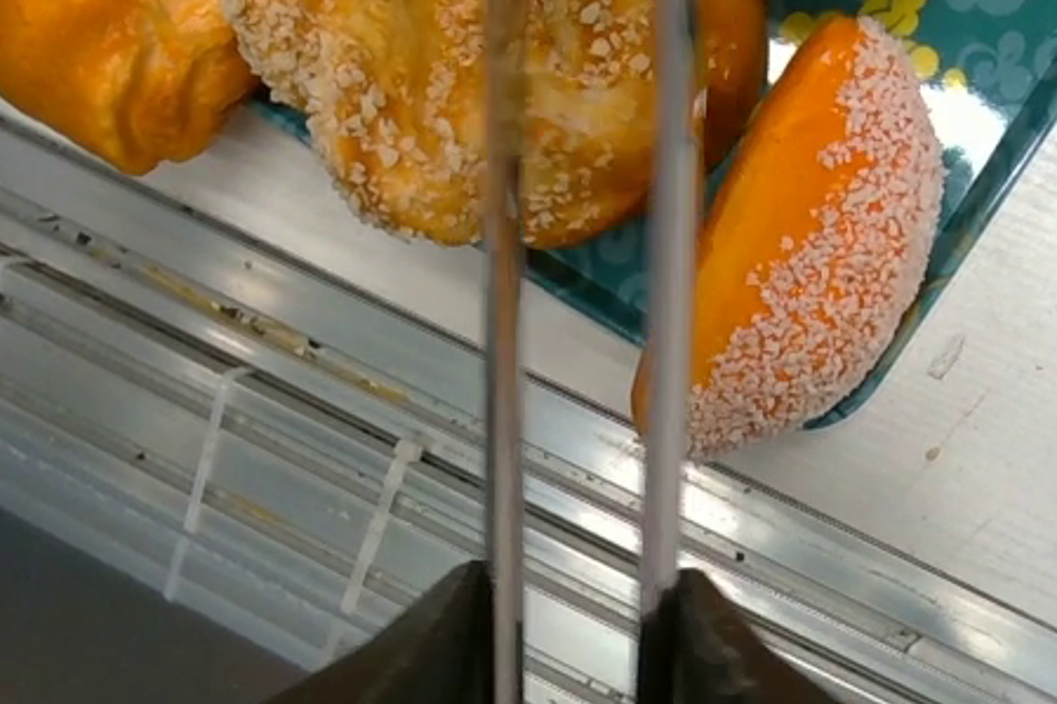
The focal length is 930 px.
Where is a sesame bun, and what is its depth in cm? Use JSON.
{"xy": [815, 241], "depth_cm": 20.6}
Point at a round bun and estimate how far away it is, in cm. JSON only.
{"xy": [354, 5], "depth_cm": 20.1}
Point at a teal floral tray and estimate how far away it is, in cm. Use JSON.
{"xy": [1004, 27], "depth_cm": 24.3}
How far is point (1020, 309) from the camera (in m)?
0.261
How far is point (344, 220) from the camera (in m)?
0.299
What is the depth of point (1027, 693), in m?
0.289
